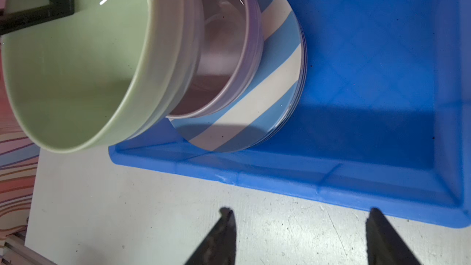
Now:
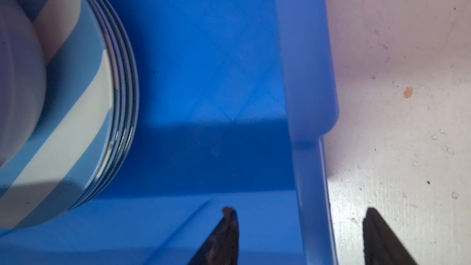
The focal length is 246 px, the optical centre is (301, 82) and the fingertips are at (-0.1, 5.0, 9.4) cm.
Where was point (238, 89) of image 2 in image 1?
[375, 85]
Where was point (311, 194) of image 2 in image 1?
out of view
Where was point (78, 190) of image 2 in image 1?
[262, 133]
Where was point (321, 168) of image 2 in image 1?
out of view
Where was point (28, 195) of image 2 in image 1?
[224, 132]
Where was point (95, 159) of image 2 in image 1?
[278, 113]
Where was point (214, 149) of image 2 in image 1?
[349, 126]
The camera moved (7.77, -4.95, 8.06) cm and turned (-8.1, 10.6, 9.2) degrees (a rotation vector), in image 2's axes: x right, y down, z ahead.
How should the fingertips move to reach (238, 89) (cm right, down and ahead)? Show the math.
Same point in image 1: (375, 85)
Lens distortion: small
Without the rotation = (375, 85) rotated by (8.1, -10.6, -9.2) degrees = (325, 43)
Parallax in x = 325 - 238 = 87 px
Pixels from centre = 325 - 301 = 24 px
Depth = (focal length * move right - pixels from centre * move ahead) / parallax = (246 * 7.77 - 24 * 8.06) / 87 = (1911.42 - 193.44) / 87 = 1717.98 / 87 = 19.7 cm
Right of the camera = (x - centre x) * depth / focal length = (238 - 301) * 19.7 / 246 = -5.0 cm
Down from the camera = (y - centre y) * depth / focal length = (89 - 82) * 19.7 / 246 = 0.6 cm
Offset = (right, down, depth) - fingertips = (-5.0, 0.6, 19.7) - (-0.1, 5.0, 9.4) = (-4.9, -4.4, 10.3) cm
Between the fingers? no
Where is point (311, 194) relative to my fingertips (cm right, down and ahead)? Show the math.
Same point in image 1: out of view, so can't triangulate
Depth by eye ~ 9.7 cm
Right of the camera ~ 0.4 cm
Down from the camera ~ 4.1 cm
Offset = (right, down, depth) - fingertips = (0.4, 4.1, 9.7) - (-0.1, 5.0, 9.4) = (0.5, -0.9, 0.3) cm
Between the fingers? maybe
